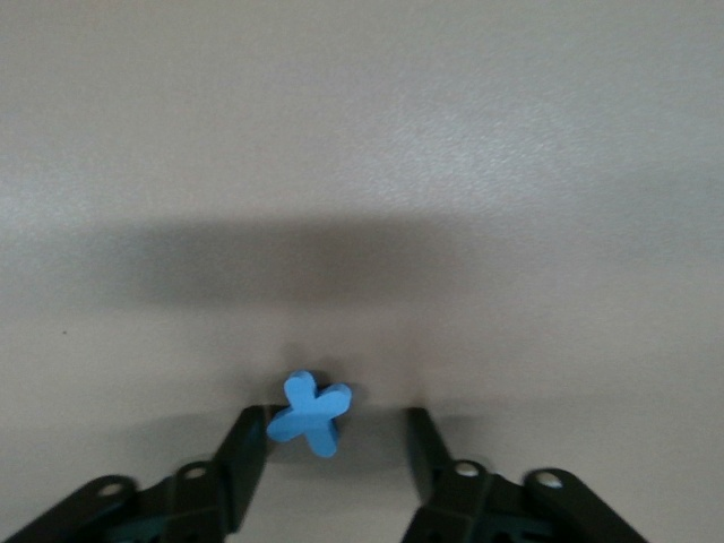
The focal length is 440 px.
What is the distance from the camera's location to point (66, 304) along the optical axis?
14.8 centimetres

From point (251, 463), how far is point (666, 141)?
16.6 centimetres

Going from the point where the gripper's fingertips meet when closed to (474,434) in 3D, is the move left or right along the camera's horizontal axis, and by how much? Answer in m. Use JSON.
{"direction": "right", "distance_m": 0.048}

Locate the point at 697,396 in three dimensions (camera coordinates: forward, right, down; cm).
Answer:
(14.4, 11.1, 4.1)

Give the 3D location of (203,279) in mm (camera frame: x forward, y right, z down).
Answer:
(145, -54, 2)

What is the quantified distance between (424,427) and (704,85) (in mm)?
136

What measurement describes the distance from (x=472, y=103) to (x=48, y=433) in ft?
0.601

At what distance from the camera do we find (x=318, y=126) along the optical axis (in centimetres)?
13.7

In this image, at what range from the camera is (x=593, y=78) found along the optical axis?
0.435 ft

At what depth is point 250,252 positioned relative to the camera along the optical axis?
0.470 feet

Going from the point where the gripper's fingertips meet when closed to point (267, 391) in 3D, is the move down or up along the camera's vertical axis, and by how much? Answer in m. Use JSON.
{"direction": "up", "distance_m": 0.019}

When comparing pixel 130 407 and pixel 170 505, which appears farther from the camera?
pixel 130 407

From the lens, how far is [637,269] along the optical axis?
0.140 metres

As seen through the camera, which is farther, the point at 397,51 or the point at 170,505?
the point at 397,51

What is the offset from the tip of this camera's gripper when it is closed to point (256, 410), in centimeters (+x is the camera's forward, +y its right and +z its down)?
(-1.4, -2.6, -1.3)

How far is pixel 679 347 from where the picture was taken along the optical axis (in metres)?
0.143

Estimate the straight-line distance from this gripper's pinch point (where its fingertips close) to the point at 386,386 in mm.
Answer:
33

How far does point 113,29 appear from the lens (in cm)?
13.6

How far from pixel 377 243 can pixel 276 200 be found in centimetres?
3.5

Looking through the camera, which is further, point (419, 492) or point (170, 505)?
point (419, 492)

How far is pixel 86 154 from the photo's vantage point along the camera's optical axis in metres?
0.141

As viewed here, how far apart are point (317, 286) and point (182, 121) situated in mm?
68

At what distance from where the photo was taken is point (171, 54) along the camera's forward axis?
0.446 feet

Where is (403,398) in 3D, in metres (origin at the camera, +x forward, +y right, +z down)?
(0.148, 0.013, 0.042)

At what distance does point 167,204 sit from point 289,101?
51 mm
